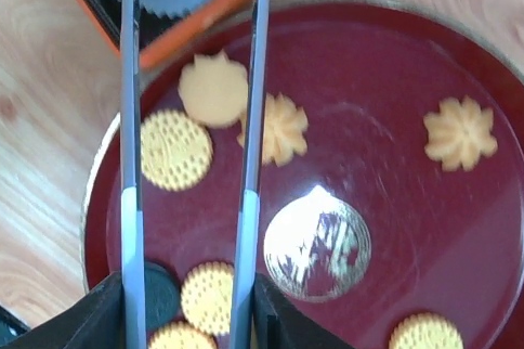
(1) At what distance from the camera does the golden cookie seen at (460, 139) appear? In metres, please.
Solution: The golden cookie seen at (460, 139) is at a depth of 0.280 m.
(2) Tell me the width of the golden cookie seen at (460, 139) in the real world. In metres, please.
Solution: The width of the golden cookie seen at (460, 139) is 0.037 m.
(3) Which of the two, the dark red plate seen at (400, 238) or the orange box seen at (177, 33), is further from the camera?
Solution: Of the dark red plate seen at (400, 238) and the orange box seen at (177, 33), the camera is farther from the dark red plate.
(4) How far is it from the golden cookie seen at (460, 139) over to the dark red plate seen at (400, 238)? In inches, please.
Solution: The estimated distance from the dark red plate seen at (400, 238) to the golden cookie seen at (460, 139) is 2.8 in.
